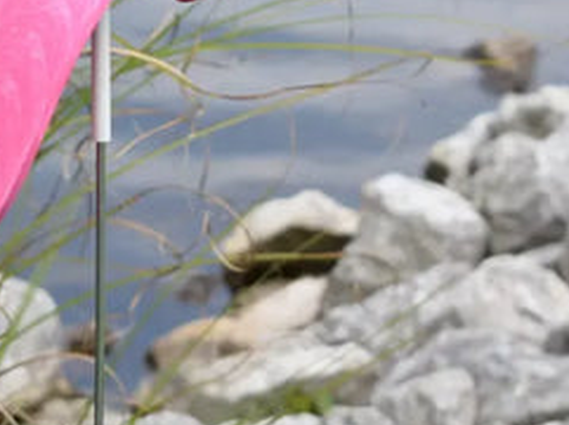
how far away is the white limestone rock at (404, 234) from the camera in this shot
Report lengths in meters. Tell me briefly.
The white limestone rock at (404, 234) has a depth from the camera of 3.60 meters.

